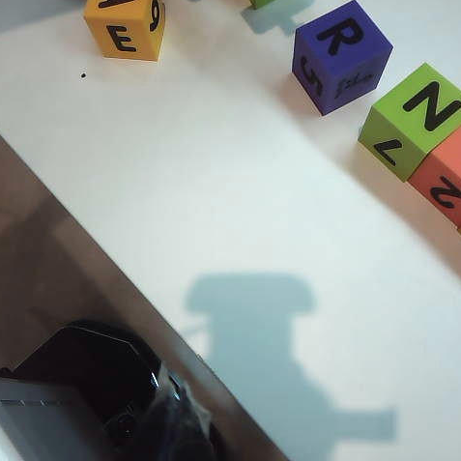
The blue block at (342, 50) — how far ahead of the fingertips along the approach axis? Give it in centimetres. About 27.8 centimetres along the axis.
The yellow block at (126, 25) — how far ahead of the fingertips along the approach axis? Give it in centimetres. About 32.7 centimetres along the axis.
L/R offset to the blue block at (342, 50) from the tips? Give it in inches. 3.7 inches to the right or so.
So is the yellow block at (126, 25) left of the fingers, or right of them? Should be left.
